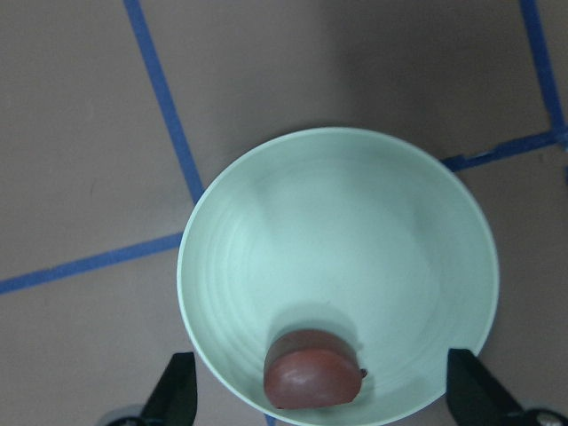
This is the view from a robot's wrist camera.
What is the direct line distance between pixel (33, 106) and pixel (438, 33)? Use millimetres. 270 mm
What's the distance from my viewpoint to pixel (55, 209)? Use millimetres. 284 mm
What distance is pixel (438, 33) from the camera at? Use millimetres. 259 mm
Give an estimate of the distance between pixel (153, 287) and pixel (532, 30). Use millimetres. 300 mm
Estimate, in the real 3D scene, the distance from pixel (207, 122) to pixel (55, 209). Use millimetres. 123 mm
From this vantage point, how far off is pixel (24, 48)? Use millimetres. 271 mm
how far away is pixel (207, 122) from the camera in this shot
Use millimetres. 272 mm
